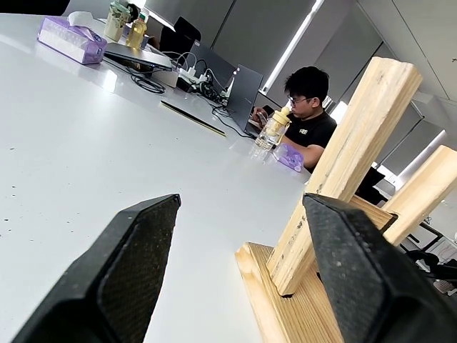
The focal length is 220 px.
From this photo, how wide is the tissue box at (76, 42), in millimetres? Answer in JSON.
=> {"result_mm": 69}
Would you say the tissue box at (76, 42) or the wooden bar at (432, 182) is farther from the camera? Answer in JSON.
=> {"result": "tissue box"}
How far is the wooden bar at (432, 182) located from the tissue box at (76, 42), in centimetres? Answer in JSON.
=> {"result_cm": 69.4}
